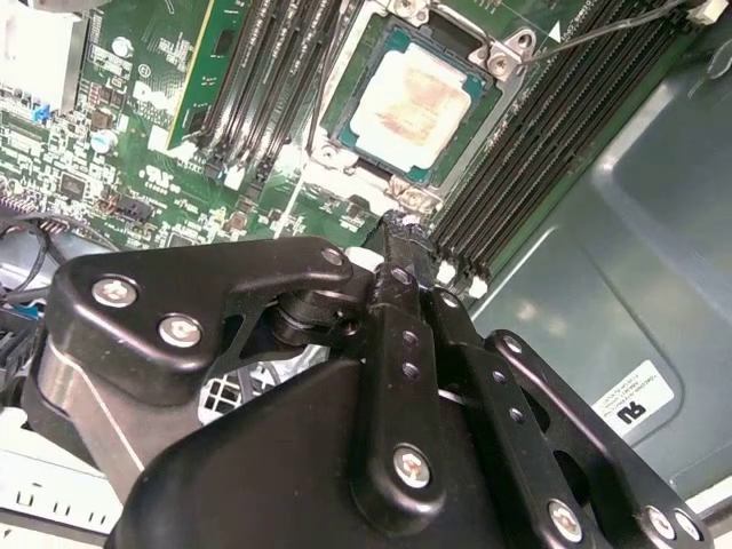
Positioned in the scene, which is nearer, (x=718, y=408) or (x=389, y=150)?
(x=718, y=408)

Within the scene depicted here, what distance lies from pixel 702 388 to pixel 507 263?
124 millimetres

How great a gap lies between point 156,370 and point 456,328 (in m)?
0.073

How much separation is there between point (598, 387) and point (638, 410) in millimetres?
19

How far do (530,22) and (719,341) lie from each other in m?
0.138

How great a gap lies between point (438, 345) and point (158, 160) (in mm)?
177

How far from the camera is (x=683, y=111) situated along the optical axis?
18.5cm

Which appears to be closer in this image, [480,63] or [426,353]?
[426,353]

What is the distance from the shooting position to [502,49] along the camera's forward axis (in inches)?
7.31

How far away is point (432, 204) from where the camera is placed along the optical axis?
22.8 centimetres

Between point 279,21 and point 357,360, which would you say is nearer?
point 357,360

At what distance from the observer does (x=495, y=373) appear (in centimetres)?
9.6

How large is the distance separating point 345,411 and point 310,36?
166 mm

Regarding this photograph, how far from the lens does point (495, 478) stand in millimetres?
74

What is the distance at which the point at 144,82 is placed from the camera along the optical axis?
199mm

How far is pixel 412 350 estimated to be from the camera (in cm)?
8.8

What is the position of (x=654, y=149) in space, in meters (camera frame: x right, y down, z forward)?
(0.124, -0.052, 0.191)

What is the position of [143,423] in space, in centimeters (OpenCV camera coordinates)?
(-3.1, 2.1, 6.3)

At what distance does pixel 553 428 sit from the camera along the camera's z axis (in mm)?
102

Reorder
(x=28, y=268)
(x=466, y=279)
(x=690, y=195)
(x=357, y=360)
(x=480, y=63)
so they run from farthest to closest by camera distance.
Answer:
(x=28, y=268) > (x=466, y=279) > (x=480, y=63) > (x=690, y=195) > (x=357, y=360)

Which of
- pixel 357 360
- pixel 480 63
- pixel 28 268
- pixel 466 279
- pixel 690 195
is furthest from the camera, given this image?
pixel 28 268

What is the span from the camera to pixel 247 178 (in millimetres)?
208

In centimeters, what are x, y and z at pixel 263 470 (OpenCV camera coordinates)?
(-1.3, 2.6, 5.8)
